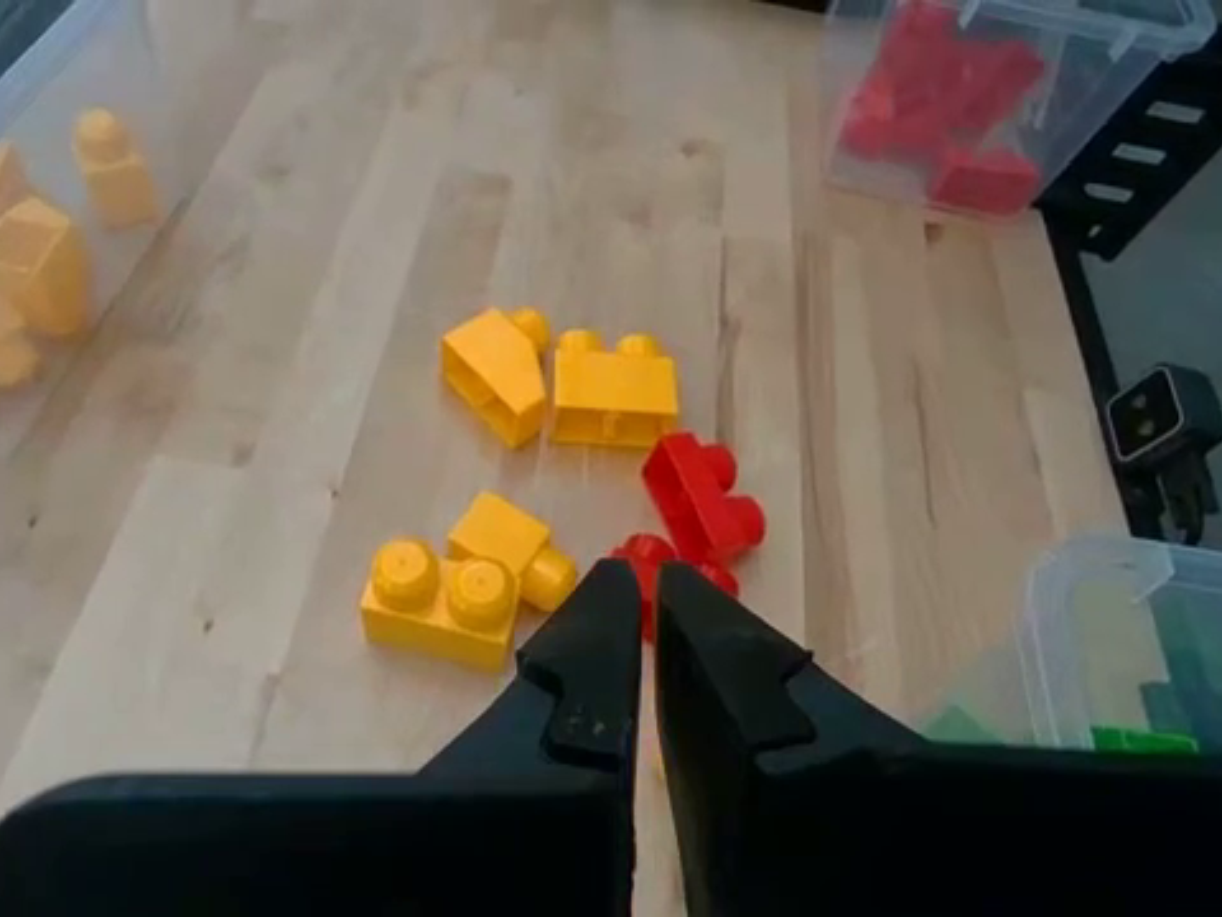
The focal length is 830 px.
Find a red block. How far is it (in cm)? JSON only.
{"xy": [691, 469], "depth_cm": 40.3}
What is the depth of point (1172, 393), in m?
0.441
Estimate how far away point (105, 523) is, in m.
0.389
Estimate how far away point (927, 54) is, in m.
0.490
